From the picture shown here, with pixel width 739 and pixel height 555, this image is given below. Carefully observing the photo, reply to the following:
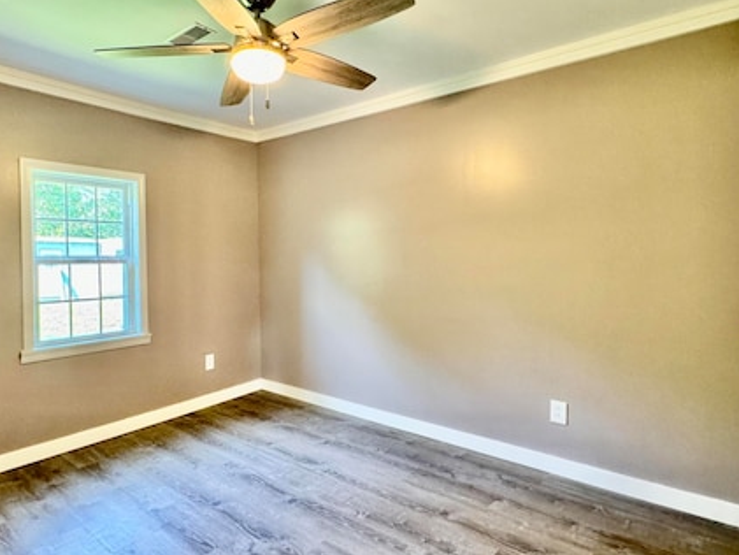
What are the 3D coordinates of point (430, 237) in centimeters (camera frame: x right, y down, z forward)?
(40, -28, 336)

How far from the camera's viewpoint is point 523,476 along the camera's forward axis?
291 centimetres

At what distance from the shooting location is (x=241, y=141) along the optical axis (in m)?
4.13

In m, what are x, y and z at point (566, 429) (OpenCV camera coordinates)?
(1.09, 0.86, 2.91)

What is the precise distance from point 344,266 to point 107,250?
179 centimetres

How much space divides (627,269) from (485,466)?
139cm

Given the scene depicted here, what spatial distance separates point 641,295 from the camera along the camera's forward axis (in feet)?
8.74

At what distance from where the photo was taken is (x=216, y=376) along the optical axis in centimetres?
397

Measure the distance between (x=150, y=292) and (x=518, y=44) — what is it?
2949 millimetres

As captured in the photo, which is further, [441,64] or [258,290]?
[258,290]

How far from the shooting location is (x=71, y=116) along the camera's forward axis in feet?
9.49

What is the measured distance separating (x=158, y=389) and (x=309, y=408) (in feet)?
3.99

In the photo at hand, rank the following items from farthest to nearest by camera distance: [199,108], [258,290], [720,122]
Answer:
[258,290]
[199,108]
[720,122]

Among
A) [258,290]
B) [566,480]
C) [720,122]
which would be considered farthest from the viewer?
[258,290]

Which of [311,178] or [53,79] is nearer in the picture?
[53,79]

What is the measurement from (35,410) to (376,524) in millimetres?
2214

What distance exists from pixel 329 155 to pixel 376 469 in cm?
237

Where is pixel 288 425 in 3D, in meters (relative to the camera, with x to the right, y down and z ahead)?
(-0.63, 1.10, 3.50)

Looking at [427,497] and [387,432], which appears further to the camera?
[387,432]

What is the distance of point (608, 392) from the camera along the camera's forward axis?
2.77m

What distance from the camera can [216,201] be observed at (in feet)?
12.9

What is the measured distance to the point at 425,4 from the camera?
7.18 ft

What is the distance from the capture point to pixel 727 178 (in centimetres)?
244
